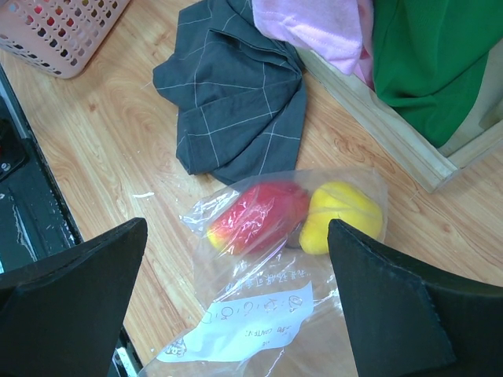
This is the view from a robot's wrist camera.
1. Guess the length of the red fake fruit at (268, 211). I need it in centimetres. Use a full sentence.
The estimate for the length of the red fake fruit at (268, 211) is 10.4cm.
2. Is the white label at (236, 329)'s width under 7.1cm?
Yes
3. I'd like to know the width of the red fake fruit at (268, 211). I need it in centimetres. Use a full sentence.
From the image, the width of the red fake fruit at (268, 211) is estimated at 6.4cm.
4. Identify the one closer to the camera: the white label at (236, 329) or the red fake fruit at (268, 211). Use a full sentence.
Checking the white label at (236, 329) against the red fake fruit at (268, 211), the one with less depth is the white label.
